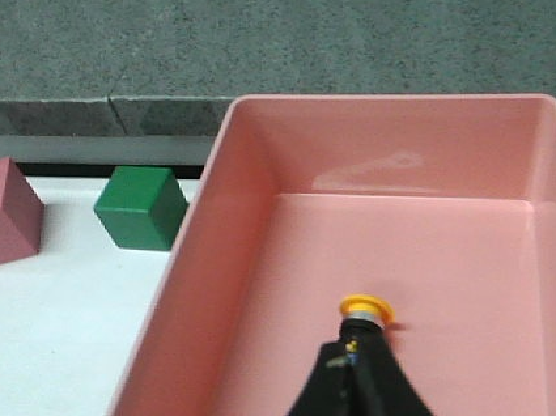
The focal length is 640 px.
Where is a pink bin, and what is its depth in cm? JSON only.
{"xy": [424, 202], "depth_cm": 53.0}
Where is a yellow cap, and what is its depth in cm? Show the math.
Location: (360, 302)
Edge pixels: (341, 302), (392, 313)
Size in the image = √((392 - 341)² + (313 - 302)²) = 52 px
Real size ≈ 3.6 cm
Depth = focal length × real size / size in the image = 640 × 3.6 / 52 = 44.3 cm
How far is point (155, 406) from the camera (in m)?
0.366
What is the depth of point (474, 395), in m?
0.415
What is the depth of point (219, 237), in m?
0.450
